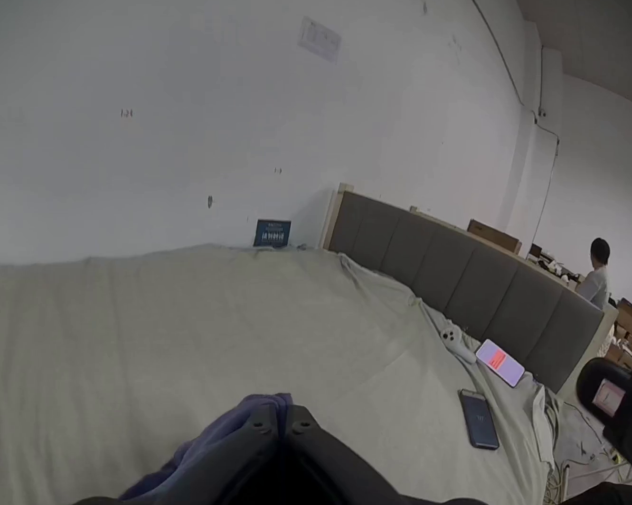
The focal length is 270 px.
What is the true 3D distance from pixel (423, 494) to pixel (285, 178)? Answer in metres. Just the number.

1.103

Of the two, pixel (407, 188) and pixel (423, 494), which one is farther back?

pixel (407, 188)

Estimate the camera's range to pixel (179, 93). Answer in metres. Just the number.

0.710

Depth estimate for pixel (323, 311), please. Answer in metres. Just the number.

0.685

